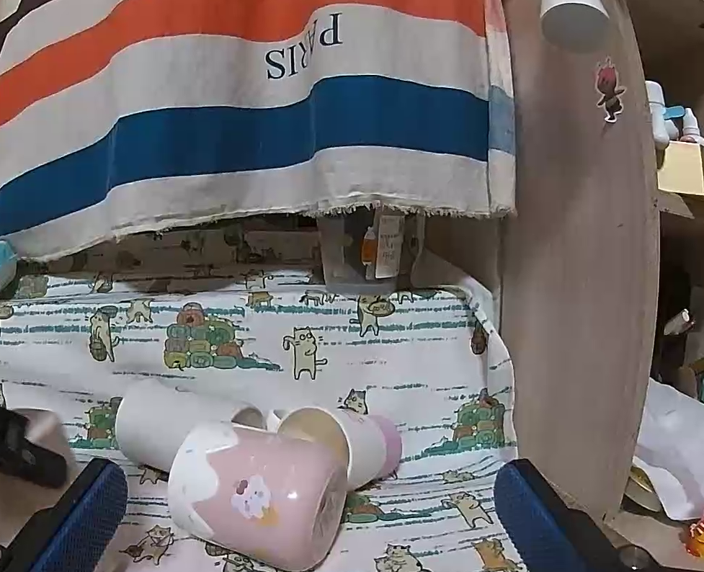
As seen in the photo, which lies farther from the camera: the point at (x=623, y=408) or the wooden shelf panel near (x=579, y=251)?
The wooden shelf panel near (x=579, y=251).
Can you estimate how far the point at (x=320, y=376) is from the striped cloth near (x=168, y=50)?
About 350 millimeters.
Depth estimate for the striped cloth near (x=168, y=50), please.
About 347 millimeters.
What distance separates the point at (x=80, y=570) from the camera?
About 67 millimeters.
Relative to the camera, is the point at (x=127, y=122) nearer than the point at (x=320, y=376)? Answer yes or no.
Yes.
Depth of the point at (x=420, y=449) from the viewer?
About 436 millimeters.
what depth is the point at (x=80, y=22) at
About 357 millimeters.
